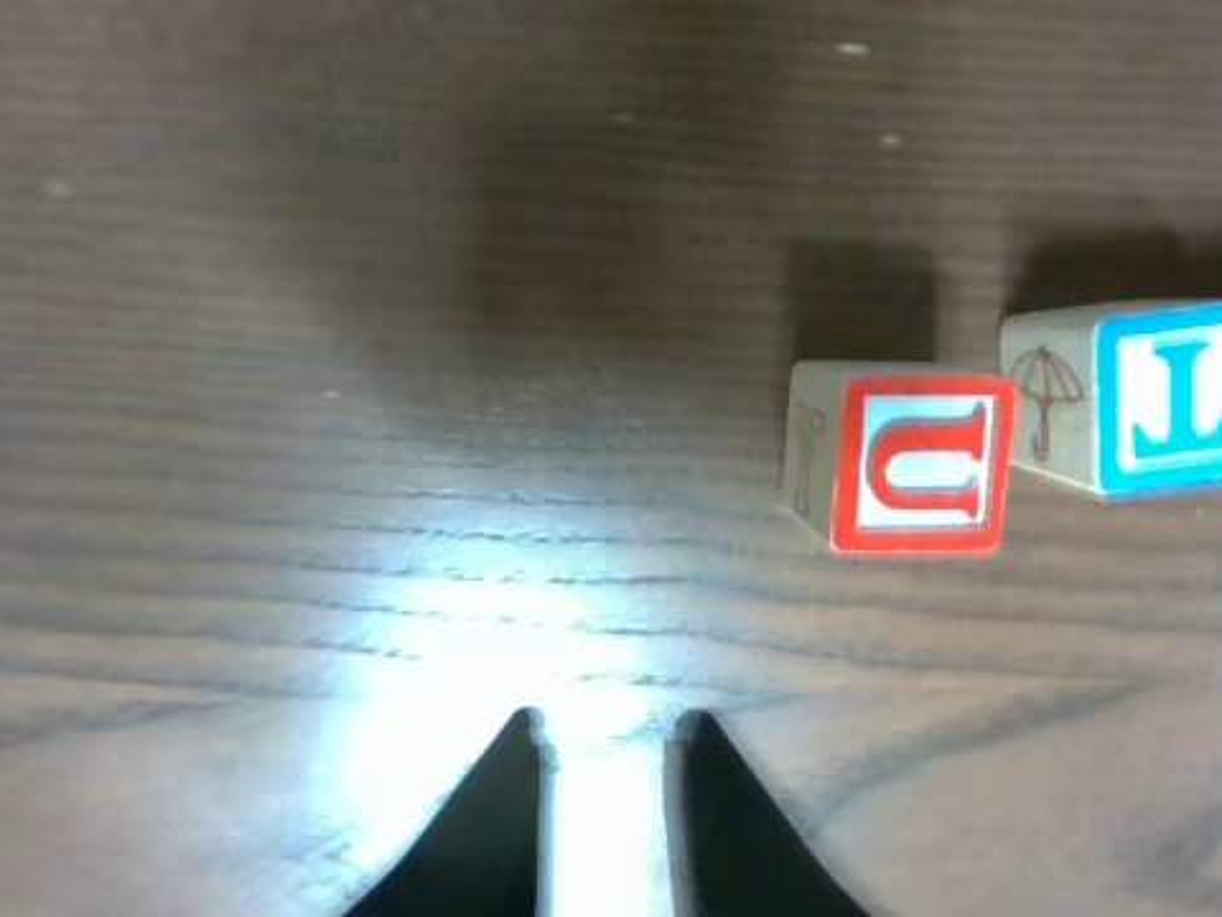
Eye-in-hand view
Which half of the picture (left or right) would you mask so that the red-faced block at pixel (897, 424) stays visible? left
Suppose the image is cut in two down the middle and only the left piece is saved. Is the red-faced block at pixel (897, 424) in the saved piece? no
